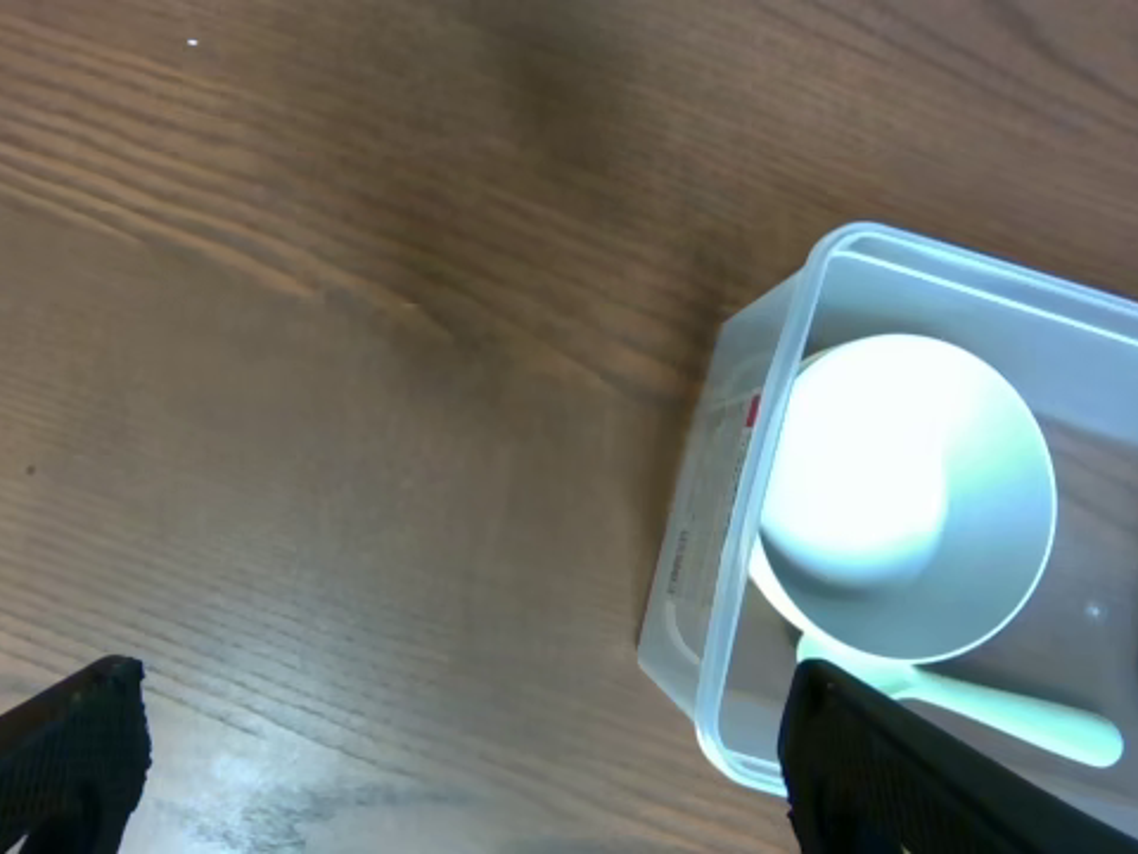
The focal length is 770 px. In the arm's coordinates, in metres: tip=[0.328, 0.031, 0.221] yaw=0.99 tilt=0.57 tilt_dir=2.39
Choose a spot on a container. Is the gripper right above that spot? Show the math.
Container: at (1098, 357)
Going straight down, the gripper lands at: (392, 563)
Gap right in the picture ≈ 0.260 m
Gap up in the picture ≈ 0.082 m
Picture right, in the arm's axes = (cos(yaw), sin(yaw)) = (cos(0.99), sin(0.99)) = (0.549, 0.836)
Picture up, in the arm's axes = (-sin(yaw), cos(yaw)) = (-0.836, 0.549)
Move = gap right × picture right + gap up × picture up = 0.260 × (0.549, 0.836) + 0.082 × (-0.836, 0.549) = (0.074, 0.262) m
Target = tip + move = (0.328, 0.031) + (0.074, 0.262) = (0.402, 0.293) m
Distance to move = √(0.074² + 0.262²) = 0.272 m
Lined up (within 0.02 m)? 0.272 ≥ 0.02, so no
